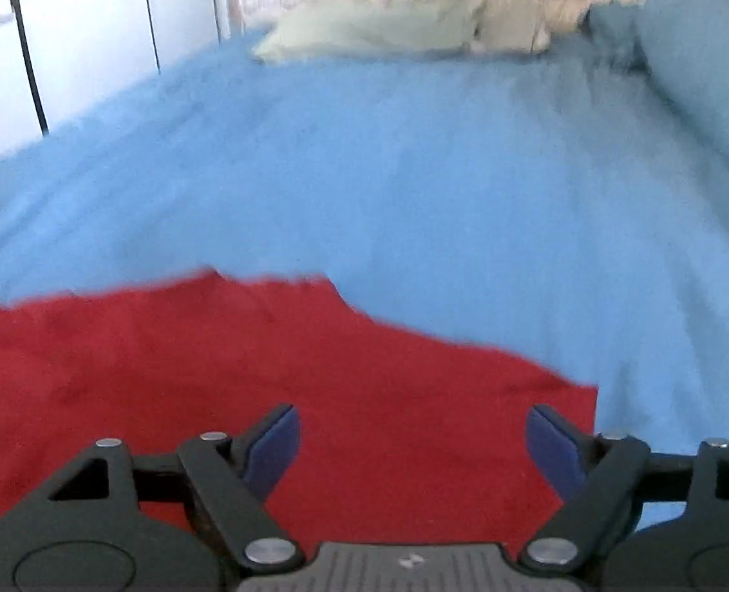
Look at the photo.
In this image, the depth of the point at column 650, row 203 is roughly 367 millimetres.
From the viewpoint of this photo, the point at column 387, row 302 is 298 millimetres away.
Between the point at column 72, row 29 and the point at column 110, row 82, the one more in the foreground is the point at column 72, row 29.
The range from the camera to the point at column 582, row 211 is 368 millimetres.
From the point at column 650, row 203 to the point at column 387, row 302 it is 263 millimetres.
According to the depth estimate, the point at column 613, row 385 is 215 millimetres from the camera.
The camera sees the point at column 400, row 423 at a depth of 201 millimetres.
